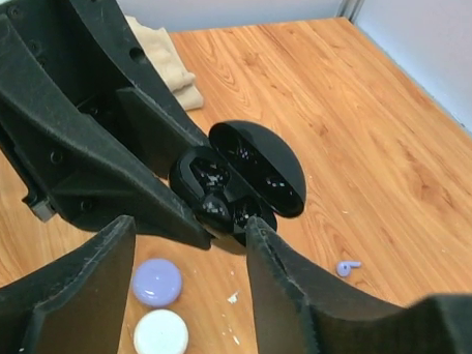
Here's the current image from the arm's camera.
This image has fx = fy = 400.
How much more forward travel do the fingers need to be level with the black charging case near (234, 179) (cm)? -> 1.8
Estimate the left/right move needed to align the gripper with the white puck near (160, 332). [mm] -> left: 35
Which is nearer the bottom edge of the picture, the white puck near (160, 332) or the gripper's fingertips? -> the white puck near (160, 332)
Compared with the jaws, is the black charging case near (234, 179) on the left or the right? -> right
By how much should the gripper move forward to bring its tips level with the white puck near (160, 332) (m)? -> 0.045
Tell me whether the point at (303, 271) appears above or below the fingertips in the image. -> below
